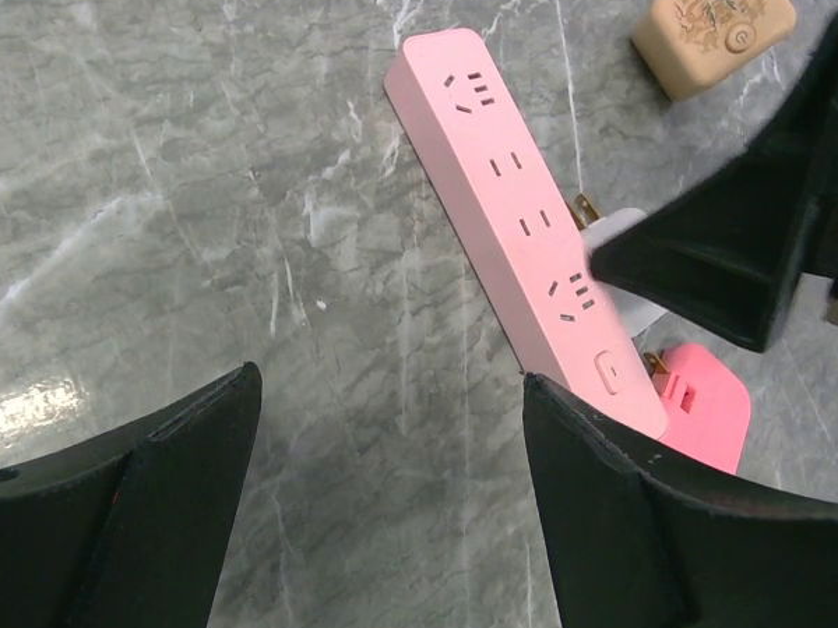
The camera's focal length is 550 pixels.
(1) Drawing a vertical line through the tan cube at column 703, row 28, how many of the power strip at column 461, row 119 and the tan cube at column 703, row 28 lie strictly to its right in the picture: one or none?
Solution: None.
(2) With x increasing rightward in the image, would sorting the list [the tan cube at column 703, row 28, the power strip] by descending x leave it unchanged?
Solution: Yes.
